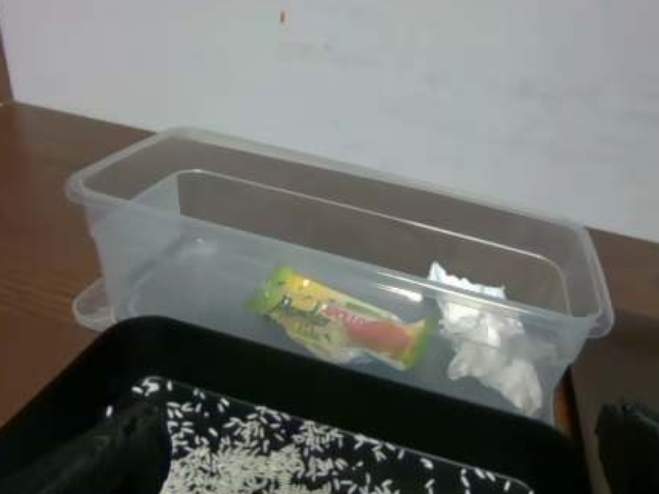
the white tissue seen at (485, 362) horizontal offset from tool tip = right: 5.8 cm
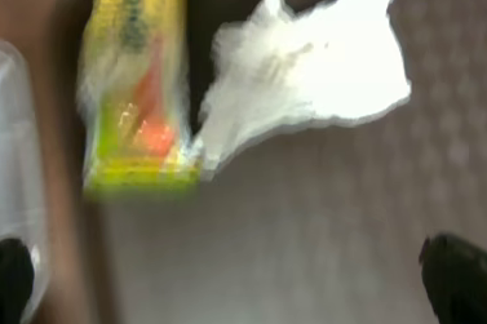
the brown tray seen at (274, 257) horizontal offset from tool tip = right: 2.6 cm
